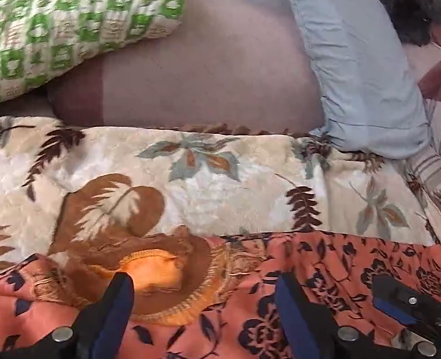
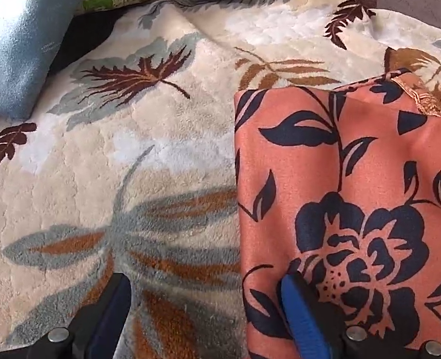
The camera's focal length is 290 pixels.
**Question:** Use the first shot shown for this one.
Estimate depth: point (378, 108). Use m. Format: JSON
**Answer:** {"result_m": 0.508}

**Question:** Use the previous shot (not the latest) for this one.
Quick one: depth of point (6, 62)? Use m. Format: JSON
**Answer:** {"result_m": 0.282}

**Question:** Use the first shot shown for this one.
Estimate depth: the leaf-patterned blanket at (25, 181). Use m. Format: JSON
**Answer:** {"result_m": 0.319}

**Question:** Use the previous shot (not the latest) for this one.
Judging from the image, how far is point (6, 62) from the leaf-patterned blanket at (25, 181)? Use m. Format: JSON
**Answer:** {"result_m": 0.169}

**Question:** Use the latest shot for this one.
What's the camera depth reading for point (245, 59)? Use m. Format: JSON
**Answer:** {"result_m": 0.218}

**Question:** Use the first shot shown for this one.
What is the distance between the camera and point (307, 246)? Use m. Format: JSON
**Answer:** {"result_m": 0.360}

